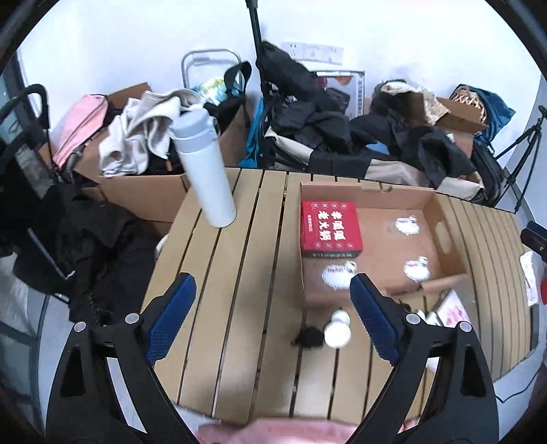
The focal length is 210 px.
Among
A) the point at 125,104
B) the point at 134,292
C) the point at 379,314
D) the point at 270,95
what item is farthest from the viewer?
the point at 125,104

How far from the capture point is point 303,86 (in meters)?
0.590

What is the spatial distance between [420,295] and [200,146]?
448mm

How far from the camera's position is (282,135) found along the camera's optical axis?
22.20 inches

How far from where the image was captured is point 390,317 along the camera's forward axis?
0.221 ft

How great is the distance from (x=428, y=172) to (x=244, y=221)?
1.604ft

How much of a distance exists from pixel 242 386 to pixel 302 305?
166 mm

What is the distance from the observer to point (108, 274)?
514 mm

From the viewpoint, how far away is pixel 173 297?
0.084 m

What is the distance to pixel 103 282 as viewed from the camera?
496 millimetres

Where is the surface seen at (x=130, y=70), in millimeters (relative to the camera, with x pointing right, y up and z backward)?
(-751, 786, -722)

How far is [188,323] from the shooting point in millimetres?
301

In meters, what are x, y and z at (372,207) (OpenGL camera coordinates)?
(0.217, 0.023, -0.416)

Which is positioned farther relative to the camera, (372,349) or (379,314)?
(372,349)

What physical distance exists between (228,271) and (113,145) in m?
0.522

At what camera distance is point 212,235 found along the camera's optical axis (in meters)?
0.403

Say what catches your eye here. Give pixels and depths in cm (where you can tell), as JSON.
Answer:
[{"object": "red box", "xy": [330, 227], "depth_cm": 35.9}, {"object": "open cardboard box", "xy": [362, 191], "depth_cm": 38.2}, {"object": "tall white flask", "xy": [205, 164], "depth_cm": 28.8}, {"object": "pink bag", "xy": [82, 126]}, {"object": "small white bottle", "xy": [337, 330], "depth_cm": 26.9}, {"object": "tripod", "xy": [532, 138]}]
